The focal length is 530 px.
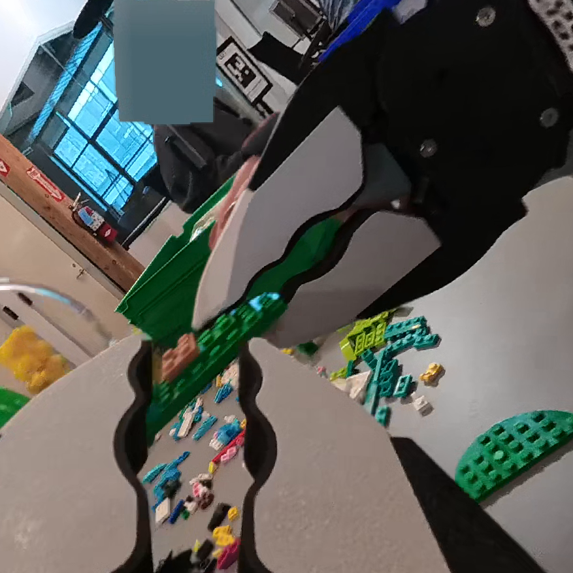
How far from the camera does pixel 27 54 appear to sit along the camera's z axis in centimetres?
467.3

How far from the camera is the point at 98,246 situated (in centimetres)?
383.0

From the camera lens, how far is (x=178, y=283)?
0.67m

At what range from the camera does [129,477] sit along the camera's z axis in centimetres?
8.0

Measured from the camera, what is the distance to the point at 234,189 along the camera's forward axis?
0.48 metres

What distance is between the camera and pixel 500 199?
21.5cm

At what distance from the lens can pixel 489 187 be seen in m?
0.21

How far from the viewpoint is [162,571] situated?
1.117ft

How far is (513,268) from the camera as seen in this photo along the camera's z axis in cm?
38.0
